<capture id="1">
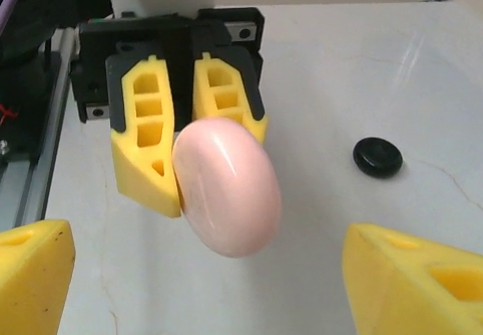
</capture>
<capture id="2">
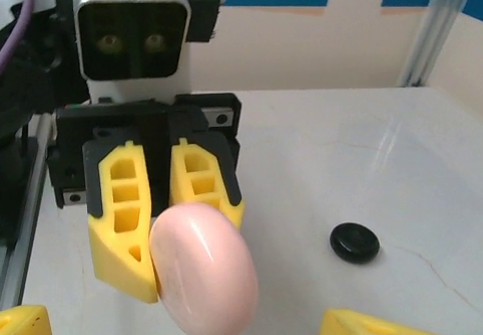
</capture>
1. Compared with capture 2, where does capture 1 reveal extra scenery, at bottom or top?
bottom
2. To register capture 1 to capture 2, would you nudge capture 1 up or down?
down
